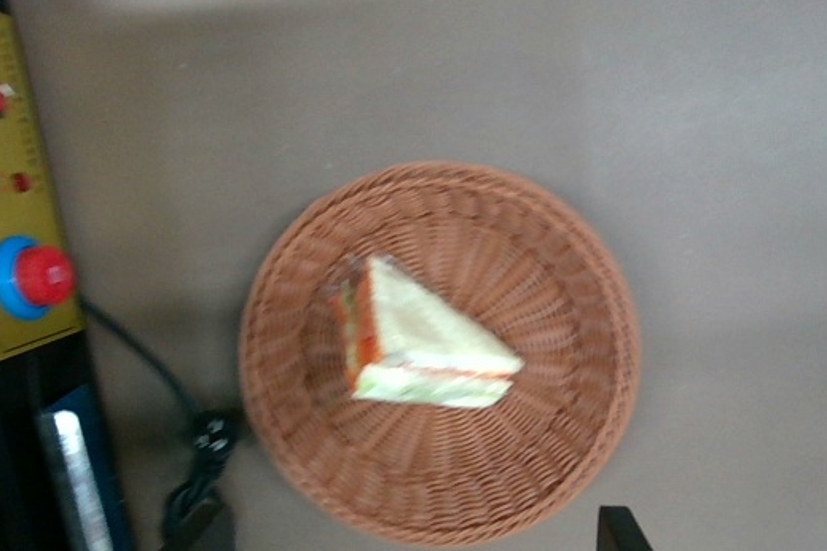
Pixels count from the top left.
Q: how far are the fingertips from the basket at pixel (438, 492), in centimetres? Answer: approximately 36.4 cm
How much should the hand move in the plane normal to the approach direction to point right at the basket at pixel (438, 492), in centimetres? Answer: left 0.9 cm, down 15.1 cm
